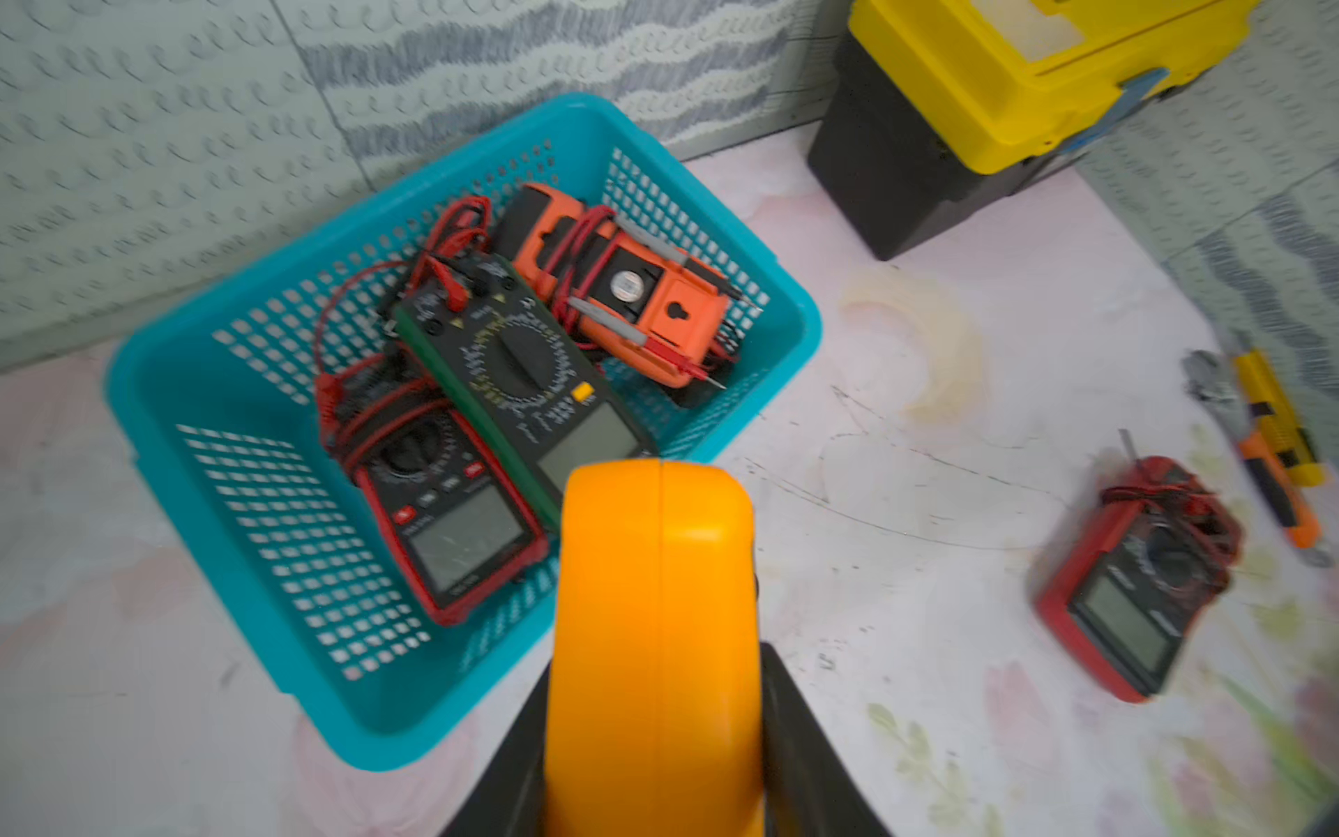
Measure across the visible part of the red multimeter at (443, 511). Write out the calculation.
Physical size ≈ 15.6 cm
Edges: (352, 381), (497, 588)
Apparent size = √((497 − 352)² + (588 − 381)²) = 253 px
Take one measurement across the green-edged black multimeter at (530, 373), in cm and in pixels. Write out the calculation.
Physical size ≈ 8.0 cm
Edges: (469, 421), (572, 341)
Apparent size = √((572 − 469)² + (421 − 341)²) = 130 px
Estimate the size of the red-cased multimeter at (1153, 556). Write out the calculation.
Physical size ≈ 17.5 cm
Edges: (1083, 667), (1200, 484)
Apparent size = √((1200 − 1083)² + (667 − 484)²) = 217 px
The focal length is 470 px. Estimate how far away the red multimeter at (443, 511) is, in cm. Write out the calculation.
Distance from the camera = focal length × physical size ÷ apparent size = 470 × 15.6 ÷ 253 = 29.0 cm
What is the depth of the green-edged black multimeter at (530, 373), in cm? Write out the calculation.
Distance from the camera = focal length × physical size ÷ apparent size = 470 × 8.0 ÷ 130 = 28.9 cm
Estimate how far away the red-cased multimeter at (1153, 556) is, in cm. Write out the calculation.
Distance from the camera = focal length × physical size ÷ apparent size = 470 × 17.5 ÷ 217 = 37.9 cm
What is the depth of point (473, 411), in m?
0.269
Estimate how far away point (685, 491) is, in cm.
7.8
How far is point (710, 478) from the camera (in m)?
0.080
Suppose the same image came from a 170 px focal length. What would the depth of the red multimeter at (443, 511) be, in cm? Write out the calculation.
Distance from the camera = focal length × physical size ÷ apparent size = 170 × 15.6 ÷ 253 = 10.5 cm
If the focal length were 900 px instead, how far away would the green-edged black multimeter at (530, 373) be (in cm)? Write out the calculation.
Distance from the camera = focal length × physical size ÷ apparent size = 900 × 8.0 ÷ 130 = 55.4 cm
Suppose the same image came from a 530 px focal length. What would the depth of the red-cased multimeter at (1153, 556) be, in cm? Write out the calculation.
Distance from the camera = focal length × physical size ÷ apparent size = 530 × 17.5 ÷ 217 = 42.7 cm
